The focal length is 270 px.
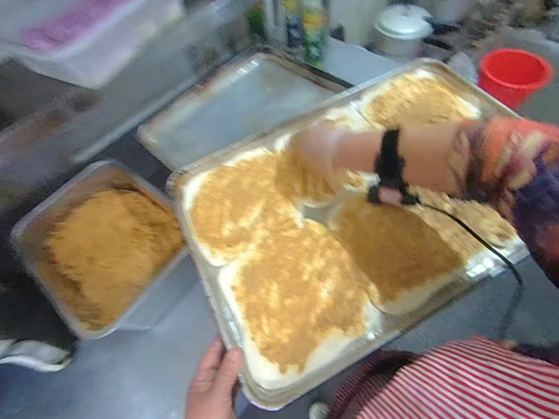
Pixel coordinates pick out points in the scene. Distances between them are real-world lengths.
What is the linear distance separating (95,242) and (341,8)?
178.4 centimetres

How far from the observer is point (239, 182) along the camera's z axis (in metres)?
0.496

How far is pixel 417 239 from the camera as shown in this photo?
0.406 m

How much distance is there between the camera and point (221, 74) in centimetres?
69.8

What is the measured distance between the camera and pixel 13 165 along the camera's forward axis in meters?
0.655

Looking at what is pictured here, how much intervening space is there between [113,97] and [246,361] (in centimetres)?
84.1

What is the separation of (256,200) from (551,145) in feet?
1.213

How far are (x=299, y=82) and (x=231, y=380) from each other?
60.5 cm

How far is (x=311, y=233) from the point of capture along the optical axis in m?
0.431

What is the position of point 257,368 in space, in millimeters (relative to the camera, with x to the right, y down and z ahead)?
(-29, 209, 354)

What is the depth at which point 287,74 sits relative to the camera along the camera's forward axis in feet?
2.166

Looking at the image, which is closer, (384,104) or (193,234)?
(193,234)

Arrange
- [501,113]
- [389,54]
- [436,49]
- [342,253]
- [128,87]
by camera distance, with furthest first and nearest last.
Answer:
[436,49] → [389,54] → [128,87] → [501,113] → [342,253]

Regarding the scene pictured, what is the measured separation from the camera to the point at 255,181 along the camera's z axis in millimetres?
492

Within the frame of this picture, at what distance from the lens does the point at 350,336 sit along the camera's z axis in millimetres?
357

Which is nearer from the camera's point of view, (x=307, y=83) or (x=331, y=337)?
(x=331, y=337)

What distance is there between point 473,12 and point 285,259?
6.806 feet

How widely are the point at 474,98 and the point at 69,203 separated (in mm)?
881

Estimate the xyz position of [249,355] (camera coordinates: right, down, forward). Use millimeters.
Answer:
(-40, 196, 362)

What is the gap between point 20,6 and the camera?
0.611m

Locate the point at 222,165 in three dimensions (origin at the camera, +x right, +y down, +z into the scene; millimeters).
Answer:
(-108, -83, 515)

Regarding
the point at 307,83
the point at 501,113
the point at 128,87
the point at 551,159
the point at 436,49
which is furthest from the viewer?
the point at 436,49

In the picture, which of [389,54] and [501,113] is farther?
[389,54]
